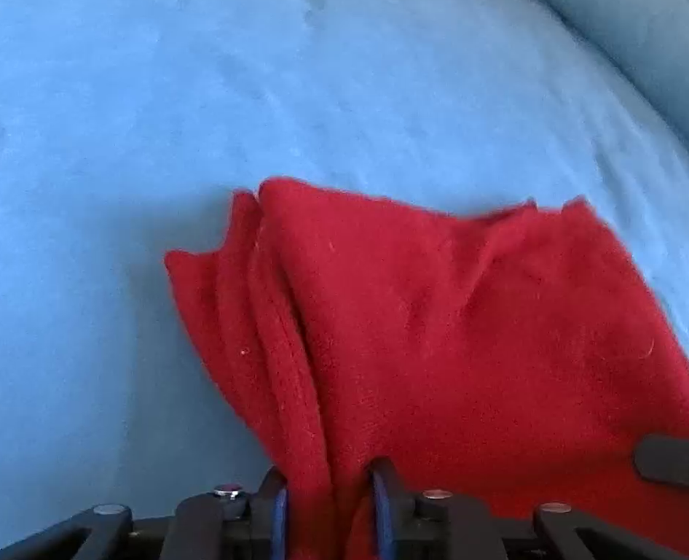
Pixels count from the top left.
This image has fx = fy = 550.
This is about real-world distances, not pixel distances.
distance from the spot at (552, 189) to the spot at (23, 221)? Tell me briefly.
33.7 centimeters
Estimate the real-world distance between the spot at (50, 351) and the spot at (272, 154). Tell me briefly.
Just about 15.8 centimeters.
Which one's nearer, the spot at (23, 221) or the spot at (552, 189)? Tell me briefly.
The nearer one is the spot at (23, 221).
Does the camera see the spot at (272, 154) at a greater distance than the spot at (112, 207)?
yes
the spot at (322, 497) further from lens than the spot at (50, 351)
no
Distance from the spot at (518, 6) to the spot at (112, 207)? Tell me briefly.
Approximately 76.3 centimeters.
